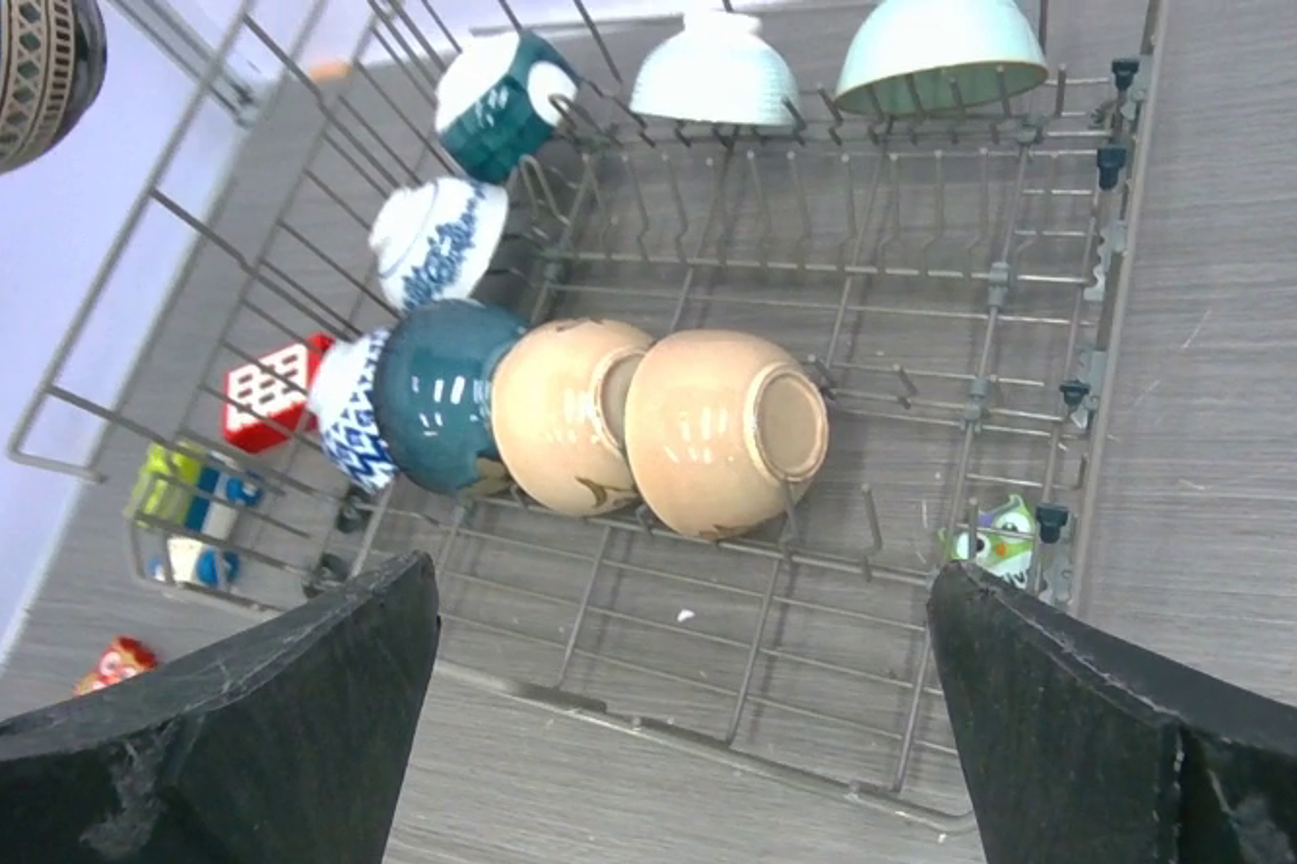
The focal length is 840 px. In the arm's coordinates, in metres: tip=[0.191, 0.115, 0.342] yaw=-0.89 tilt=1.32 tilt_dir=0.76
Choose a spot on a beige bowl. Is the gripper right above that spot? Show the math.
Beige bowl: pixel (729, 416)
Going straight down, the gripper lands at: (897, 762)
Offset right in the picture ≈ -0.050 m
Offset up in the picture ≈ 0.148 m
Picture right, in the arm's axes = (cos(yaw), sin(yaw)) = (cos(-0.89), sin(-0.89)) = (0.629, -0.777)
Picture up, in the arm's axes = (-sin(yaw), cos(yaw)) = (0.777, 0.629)
Move = offset right × picture right + offset up × picture up = -0.050 × (0.629, -0.777) + 0.148 × (0.777, 0.629) = (0.084, 0.132) m
Goal = tip + move = (0.191, 0.115) + (0.084, 0.132) = (0.275, 0.247) m
Length of the move = √(0.084² + 0.132²) = 0.156 m
Lined up (within 0.02 m)? 0.156 ≥ 0.02, so no
